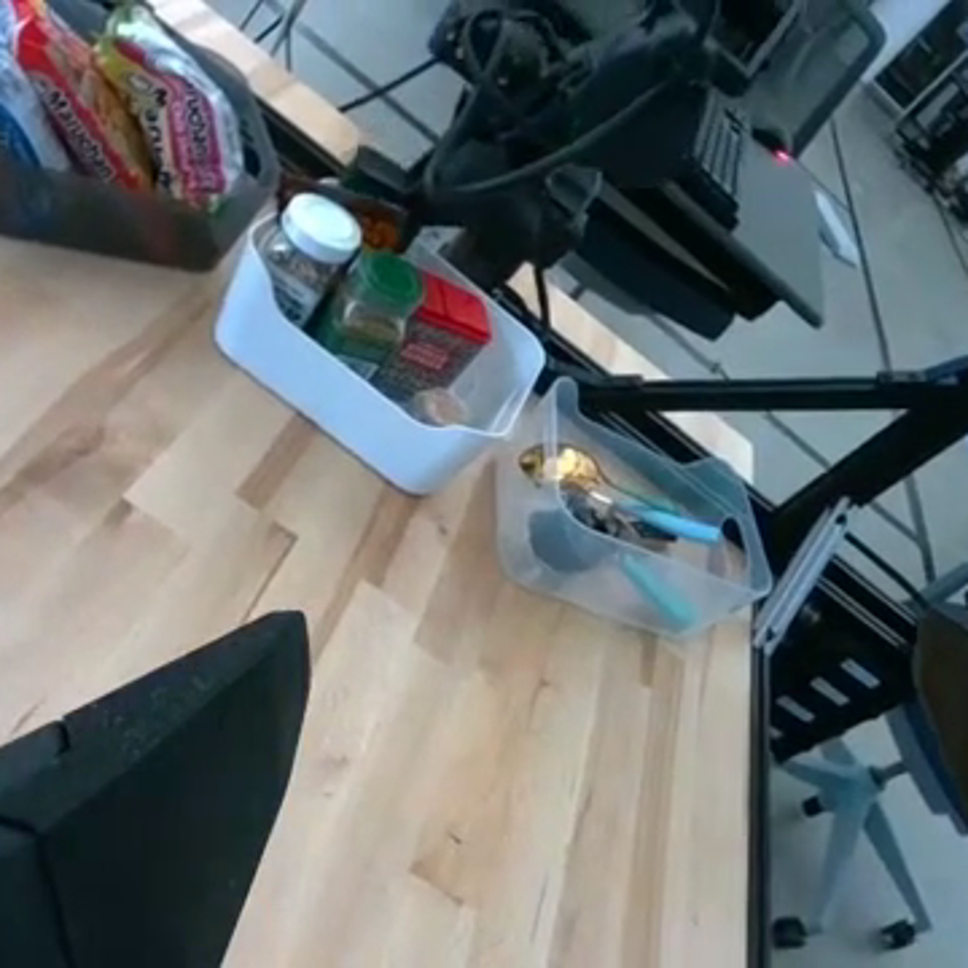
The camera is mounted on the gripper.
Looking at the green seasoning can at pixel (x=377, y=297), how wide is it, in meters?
Probably around 0.043 m.
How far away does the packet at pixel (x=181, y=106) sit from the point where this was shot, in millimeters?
491 mm.
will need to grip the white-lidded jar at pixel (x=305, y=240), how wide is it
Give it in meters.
Probably around 0.050 m.
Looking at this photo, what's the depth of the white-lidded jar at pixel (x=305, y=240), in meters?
Estimated at 0.494 m.
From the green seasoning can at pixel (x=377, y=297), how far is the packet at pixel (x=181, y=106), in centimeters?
roughly 15.3 cm
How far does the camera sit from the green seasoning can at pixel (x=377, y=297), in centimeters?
50.5 cm or so.
